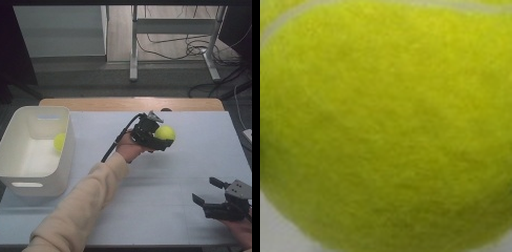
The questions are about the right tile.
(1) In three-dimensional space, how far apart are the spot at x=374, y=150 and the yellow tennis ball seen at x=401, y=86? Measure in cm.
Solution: 1.2 cm
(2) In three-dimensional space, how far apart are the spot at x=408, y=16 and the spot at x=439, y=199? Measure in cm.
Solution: 3.2 cm
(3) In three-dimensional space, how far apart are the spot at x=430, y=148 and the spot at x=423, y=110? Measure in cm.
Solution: 0.7 cm
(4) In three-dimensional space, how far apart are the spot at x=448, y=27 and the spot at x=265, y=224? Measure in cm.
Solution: 13.1 cm
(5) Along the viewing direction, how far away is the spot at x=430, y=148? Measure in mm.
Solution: 83 mm
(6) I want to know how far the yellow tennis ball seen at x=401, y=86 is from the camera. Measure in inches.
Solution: 3.2 in
